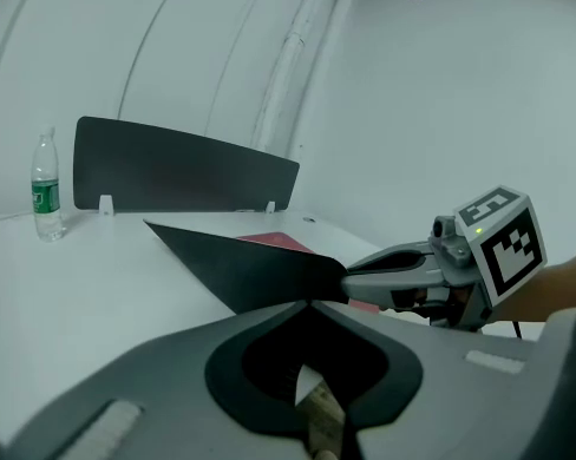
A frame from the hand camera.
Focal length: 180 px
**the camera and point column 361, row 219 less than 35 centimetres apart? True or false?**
false

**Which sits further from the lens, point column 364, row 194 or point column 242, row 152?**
point column 364, row 194

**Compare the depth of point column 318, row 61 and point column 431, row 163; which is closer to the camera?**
point column 431, row 163

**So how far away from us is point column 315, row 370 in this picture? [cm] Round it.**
21

